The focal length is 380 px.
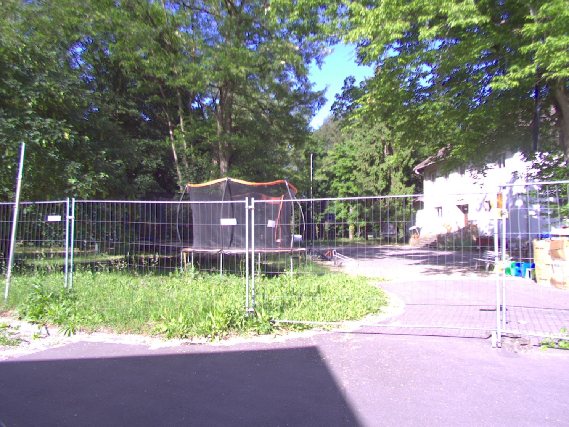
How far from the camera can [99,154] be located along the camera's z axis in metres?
10.5

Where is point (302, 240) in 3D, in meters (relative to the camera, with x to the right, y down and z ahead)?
(0.56, 0.81, 11.56)

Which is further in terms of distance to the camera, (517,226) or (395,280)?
(517,226)

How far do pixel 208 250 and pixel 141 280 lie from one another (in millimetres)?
1914

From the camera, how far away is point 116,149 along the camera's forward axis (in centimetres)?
1019

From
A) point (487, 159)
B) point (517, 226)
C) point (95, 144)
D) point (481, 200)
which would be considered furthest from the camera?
point (481, 200)

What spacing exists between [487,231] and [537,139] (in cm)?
1663

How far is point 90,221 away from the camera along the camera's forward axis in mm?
9954

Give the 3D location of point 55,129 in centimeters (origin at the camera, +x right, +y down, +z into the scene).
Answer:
(-489, -173, 799)

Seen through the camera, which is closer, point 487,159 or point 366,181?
point 487,159

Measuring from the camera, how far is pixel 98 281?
352 inches

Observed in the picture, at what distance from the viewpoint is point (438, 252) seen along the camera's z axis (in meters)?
26.2

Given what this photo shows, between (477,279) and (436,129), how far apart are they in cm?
494

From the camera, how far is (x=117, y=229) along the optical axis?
10267 mm

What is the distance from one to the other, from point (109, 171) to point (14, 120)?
8.48 ft

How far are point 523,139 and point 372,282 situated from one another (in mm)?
8231

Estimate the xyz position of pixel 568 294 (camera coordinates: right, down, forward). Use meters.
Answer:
(6.28, 1.75, 8.59)

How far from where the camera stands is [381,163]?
39.0 metres

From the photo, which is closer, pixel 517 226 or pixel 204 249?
pixel 204 249

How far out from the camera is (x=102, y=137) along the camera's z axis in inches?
420

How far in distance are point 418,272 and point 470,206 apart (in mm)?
19082

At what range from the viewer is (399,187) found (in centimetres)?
3625

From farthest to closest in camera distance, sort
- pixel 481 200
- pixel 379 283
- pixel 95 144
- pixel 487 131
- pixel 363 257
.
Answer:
pixel 481 200 → pixel 363 257 → pixel 487 131 → pixel 379 283 → pixel 95 144
